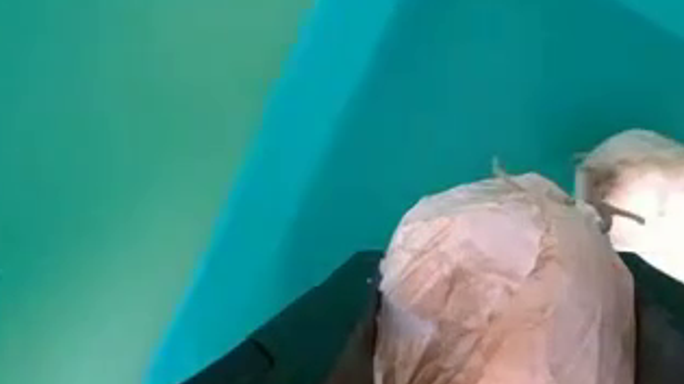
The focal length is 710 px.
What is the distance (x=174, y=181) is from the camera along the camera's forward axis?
202mm

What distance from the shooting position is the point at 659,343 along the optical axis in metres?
0.07

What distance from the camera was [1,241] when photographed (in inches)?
8.56

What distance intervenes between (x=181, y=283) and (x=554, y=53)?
12.5cm

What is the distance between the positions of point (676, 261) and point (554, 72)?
57 millimetres

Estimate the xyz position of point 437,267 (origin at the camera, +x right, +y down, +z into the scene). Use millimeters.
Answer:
(13, 10, 91)

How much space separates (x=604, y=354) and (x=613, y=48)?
107 mm

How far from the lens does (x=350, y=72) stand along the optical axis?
0.18 metres

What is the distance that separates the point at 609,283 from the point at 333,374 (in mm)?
40

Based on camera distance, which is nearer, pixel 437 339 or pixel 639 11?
pixel 437 339

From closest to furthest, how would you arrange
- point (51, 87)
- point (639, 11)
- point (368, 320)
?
point (368, 320) < point (639, 11) < point (51, 87)

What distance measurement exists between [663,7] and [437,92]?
0.06 meters

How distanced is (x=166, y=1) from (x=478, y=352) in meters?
0.13

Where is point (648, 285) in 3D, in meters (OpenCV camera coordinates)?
(0.039, 0.012, 0.088)

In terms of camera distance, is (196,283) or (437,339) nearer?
(437,339)

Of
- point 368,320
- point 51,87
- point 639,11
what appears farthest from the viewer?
point 51,87

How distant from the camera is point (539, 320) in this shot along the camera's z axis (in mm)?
87

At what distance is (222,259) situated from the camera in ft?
0.69

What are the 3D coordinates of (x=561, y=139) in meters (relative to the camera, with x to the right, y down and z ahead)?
(0.058, -0.014, 0.180)

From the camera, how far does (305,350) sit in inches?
2.89

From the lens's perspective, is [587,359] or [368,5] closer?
[587,359]

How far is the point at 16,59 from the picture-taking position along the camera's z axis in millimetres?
196

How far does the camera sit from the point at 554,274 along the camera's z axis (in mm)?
87
